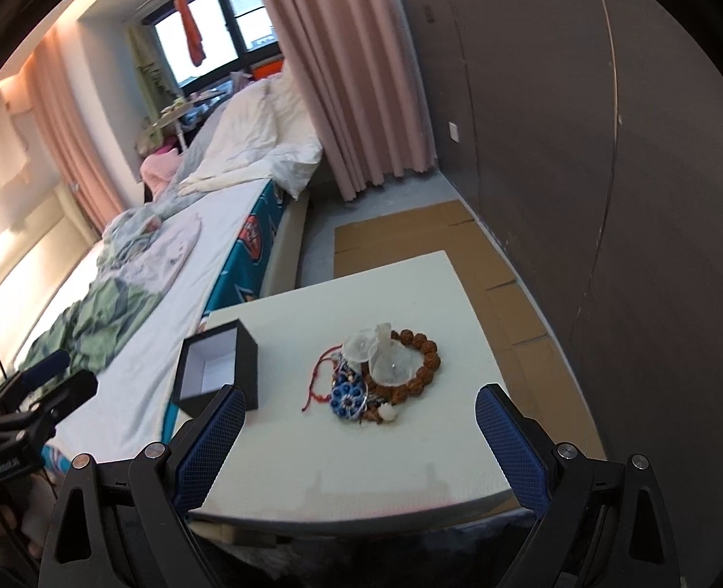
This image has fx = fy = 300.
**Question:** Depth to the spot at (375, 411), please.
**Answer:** 11.9 inches.

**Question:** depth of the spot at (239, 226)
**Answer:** 31.8 inches.

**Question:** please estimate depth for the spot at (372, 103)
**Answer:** 56.0 inches.

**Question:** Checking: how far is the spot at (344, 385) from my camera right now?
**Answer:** 12.5 inches.

